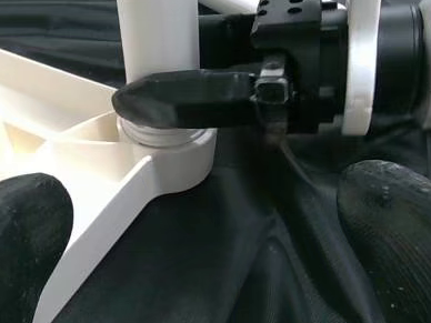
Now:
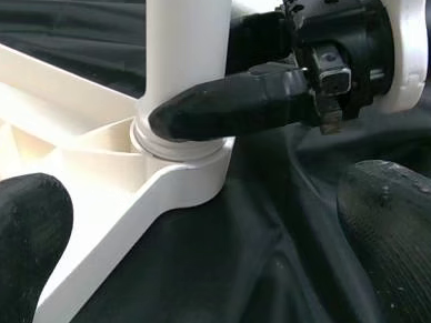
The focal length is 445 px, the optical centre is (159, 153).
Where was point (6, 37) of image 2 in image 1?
[3, 40]
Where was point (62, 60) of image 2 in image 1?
[59, 60]
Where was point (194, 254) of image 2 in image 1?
[189, 242]
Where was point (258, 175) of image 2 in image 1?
[251, 164]
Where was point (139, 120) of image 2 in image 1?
moved
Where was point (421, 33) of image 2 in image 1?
moved
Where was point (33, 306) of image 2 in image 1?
on the gripper
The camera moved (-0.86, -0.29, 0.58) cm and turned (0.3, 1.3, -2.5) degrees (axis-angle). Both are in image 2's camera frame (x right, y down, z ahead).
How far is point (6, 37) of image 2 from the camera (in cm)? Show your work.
In image 1: (3, 40)
Lens distortion: small
Corrected for the turn = (3, 40) rotated by (-0.3, -1.3, 2.5) degrees = (-3, 35)
Parallax in x = -3 − 6 = -9 px, too small to triangulate
Depth ≈ 33.5 cm
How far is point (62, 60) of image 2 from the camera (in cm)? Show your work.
In image 1: (59, 60)
Lens distortion: small
Corrected for the turn = (59, 60) rotated by (-0.3, -1.3, 2.5) degrees = (53, 57)
Parallax in x = 53 − 62 = -9 px, too small to triangulate
Depth ≈ 32.1 cm
